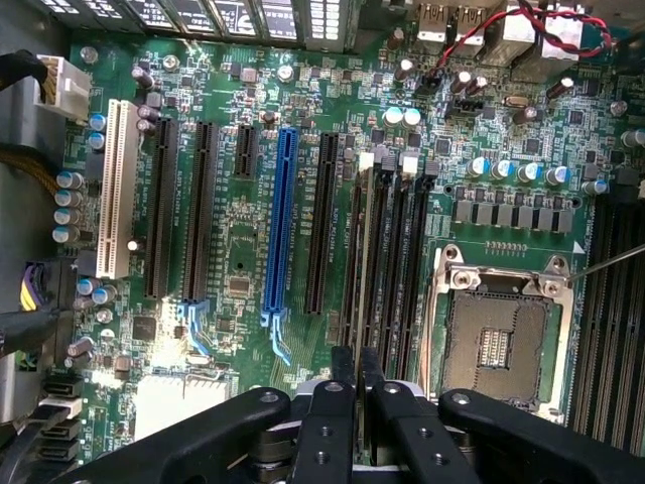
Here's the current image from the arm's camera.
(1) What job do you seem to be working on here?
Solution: I seem to be handling a thin part, perhaps a memory module, at the slots on a computer's motherboard.
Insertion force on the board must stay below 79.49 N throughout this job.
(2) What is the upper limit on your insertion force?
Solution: 79.49 N
(3) Checking: how far is the CPU socket at (499, 338) from my camera right now (metres)?
Solution: 0.204
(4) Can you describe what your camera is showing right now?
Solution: I see a green circuit board inside a computer case, with expansion and memory slots, an empty processor socket, and black gripper jaws reaching in from the bottom.
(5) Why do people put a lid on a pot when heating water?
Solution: A lid keeps heat and steam in, so the water heats up faster.
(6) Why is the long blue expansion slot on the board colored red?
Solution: It isn't red; that long slot is blue.
